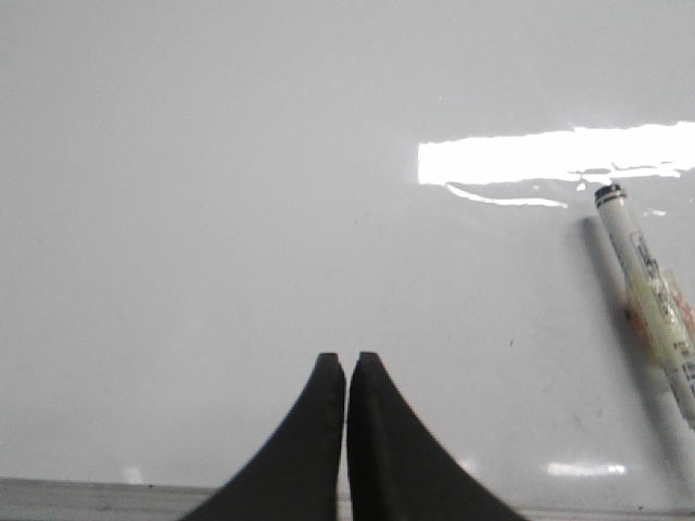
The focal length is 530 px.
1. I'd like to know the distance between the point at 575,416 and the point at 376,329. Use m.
Best guess: 0.100 m.
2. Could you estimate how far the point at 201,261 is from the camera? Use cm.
Estimated at 29.1 cm.
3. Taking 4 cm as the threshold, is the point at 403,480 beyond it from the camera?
yes
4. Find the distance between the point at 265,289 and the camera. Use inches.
The camera is 11.1 in from the point at 265,289.
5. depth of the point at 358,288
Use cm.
Approximately 27.9 cm.
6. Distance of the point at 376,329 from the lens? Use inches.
About 10.7 in from the camera.
